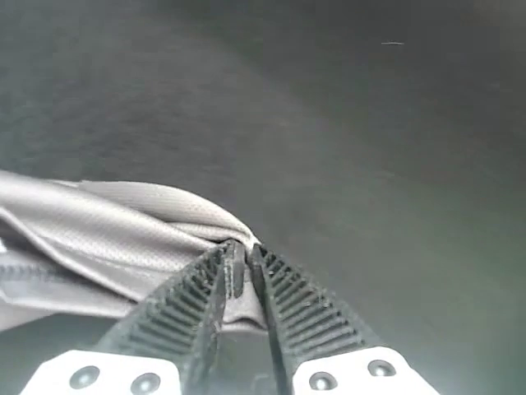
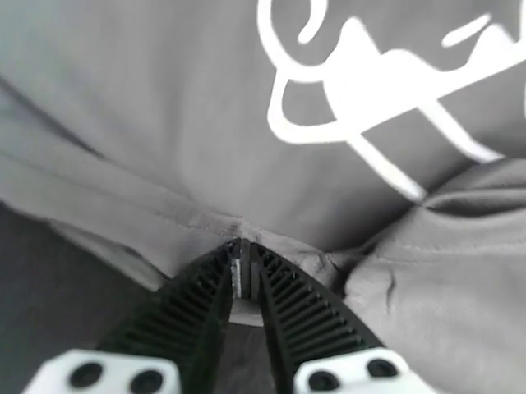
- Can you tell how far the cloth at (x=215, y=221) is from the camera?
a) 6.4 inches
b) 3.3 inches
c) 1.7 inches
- a
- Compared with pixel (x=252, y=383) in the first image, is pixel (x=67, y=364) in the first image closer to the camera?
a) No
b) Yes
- b
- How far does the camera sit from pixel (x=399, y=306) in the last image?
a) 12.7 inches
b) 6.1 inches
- b
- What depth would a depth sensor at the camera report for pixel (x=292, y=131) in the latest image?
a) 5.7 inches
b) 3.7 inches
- a
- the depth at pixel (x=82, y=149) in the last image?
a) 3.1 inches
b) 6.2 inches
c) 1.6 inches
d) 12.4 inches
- b
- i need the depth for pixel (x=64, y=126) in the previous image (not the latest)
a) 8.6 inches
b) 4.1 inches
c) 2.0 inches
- a
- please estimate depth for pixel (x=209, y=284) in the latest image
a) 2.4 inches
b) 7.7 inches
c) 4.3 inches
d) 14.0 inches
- c
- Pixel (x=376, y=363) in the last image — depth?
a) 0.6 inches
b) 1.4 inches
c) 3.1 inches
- c
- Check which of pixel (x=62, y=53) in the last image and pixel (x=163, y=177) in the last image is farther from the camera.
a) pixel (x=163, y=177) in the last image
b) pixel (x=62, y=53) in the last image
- a
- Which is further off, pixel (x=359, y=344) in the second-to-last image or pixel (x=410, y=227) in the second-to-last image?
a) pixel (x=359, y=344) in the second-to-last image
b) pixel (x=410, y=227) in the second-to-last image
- b
